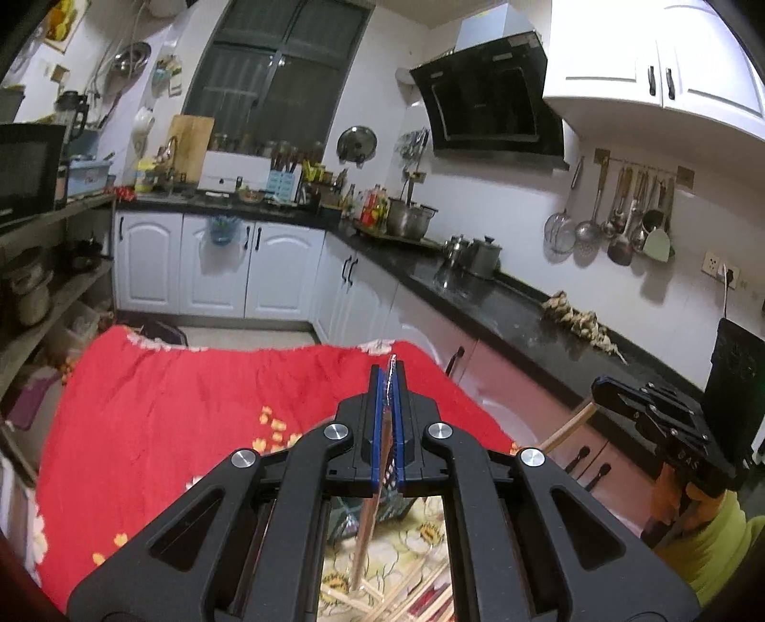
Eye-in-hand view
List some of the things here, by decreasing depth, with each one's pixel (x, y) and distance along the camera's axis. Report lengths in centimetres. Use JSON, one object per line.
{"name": "white cabinet", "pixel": [284, 262], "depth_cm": 160.2}
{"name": "white cabinet", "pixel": [336, 258], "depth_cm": 149.0}
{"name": "white cabinet", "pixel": [213, 278], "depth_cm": 145.0}
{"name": "wooden cutting board", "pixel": [192, 133], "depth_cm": 141.8}
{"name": "metal pot", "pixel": [411, 222], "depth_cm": 140.3}
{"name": "white cabinet", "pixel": [147, 245], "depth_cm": 118.1}
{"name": "white cabinet", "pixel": [369, 292], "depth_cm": 117.3}
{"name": "black range hood", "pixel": [485, 99], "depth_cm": 105.3}
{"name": "hanging kitchen utensil", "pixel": [560, 236], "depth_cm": 96.9}
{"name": "white cabinet", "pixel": [409, 319], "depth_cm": 91.9}
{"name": "hanging kitchen utensil", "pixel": [588, 233], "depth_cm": 86.9}
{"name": "hanging kitchen utensil", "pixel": [620, 250], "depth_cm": 77.0}
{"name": "white cabinet", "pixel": [524, 410], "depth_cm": 54.0}

